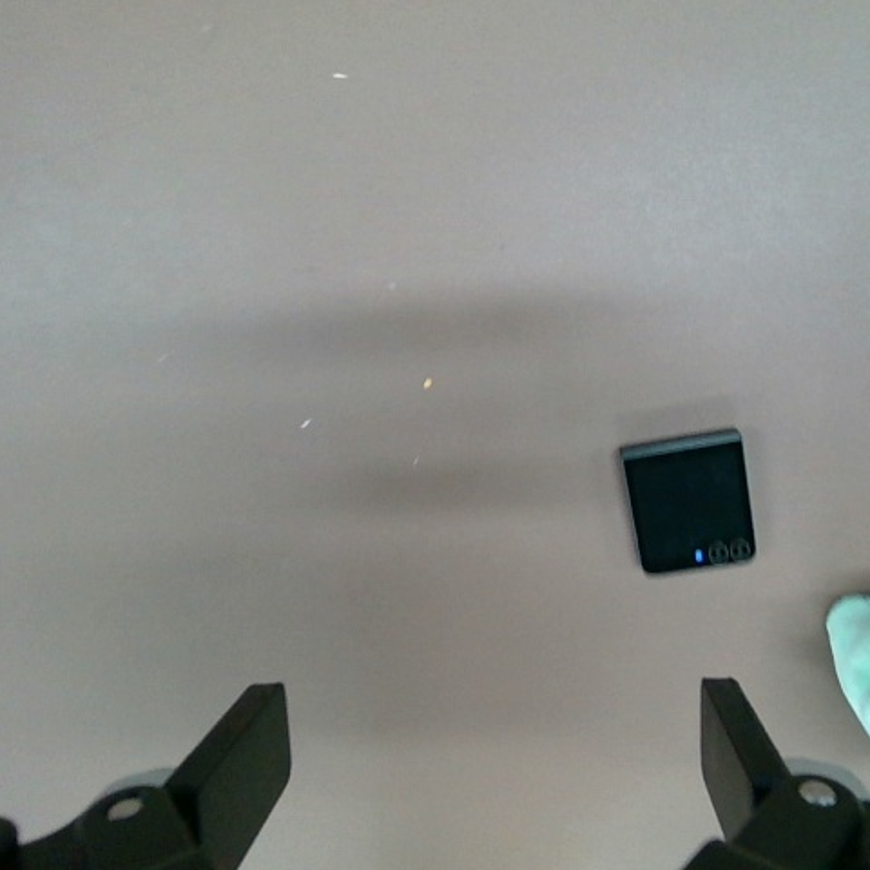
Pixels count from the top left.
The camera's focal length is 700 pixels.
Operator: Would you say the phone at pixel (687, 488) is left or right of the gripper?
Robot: Should be right.
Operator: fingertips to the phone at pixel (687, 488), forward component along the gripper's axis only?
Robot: Approximately 25.9 centimeters.
